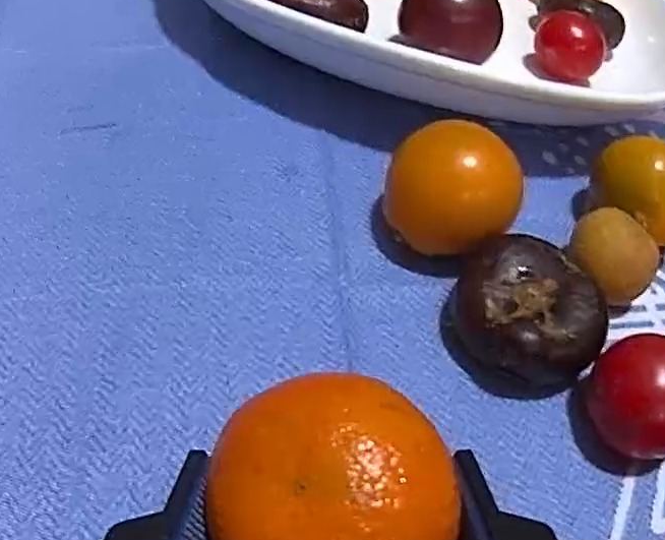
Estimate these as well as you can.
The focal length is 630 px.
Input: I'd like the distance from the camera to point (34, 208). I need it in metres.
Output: Its depth is about 0.167 metres.
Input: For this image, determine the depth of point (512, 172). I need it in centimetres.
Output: That's 16.3 centimetres.
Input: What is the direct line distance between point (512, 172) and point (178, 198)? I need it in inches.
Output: It comes to 3.7 inches.
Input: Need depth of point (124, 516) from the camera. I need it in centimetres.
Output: 11.7 centimetres.
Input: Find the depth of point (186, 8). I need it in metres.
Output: It's 0.257 metres away.
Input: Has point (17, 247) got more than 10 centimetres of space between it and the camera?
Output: yes
